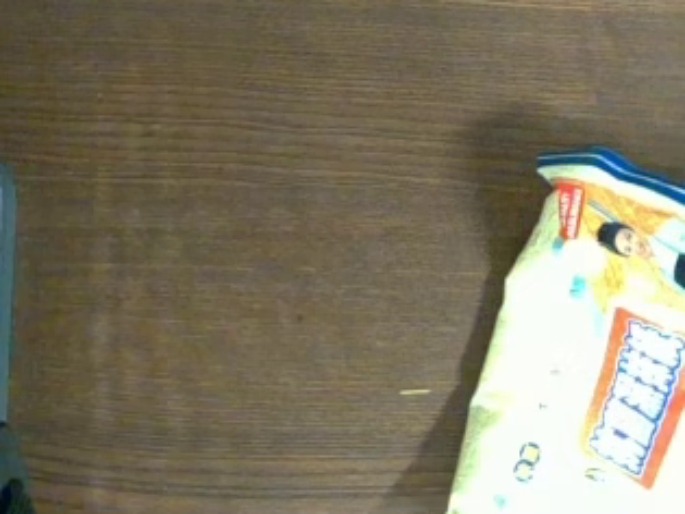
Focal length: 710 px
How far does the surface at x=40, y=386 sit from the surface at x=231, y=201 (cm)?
My estimate is 13.7 cm.
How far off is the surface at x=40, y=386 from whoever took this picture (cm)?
Roughly 37.8 cm.
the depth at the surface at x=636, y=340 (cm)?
33.9 cm from the camera.
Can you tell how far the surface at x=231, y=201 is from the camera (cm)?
38.1 cm.
